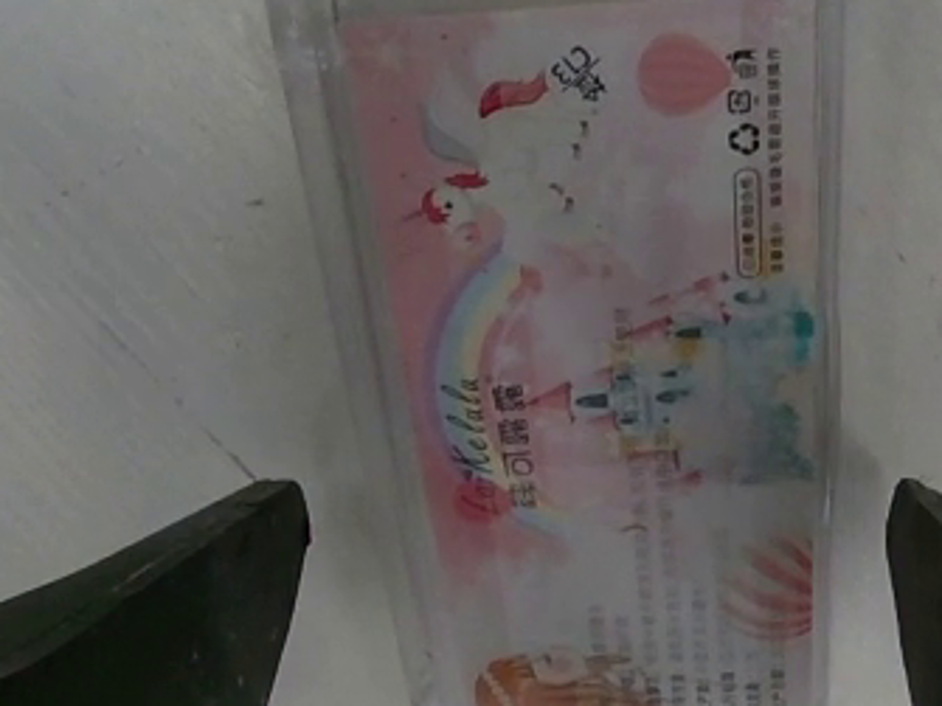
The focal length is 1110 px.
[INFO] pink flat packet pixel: (600, 367)
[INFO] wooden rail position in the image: Not in the image
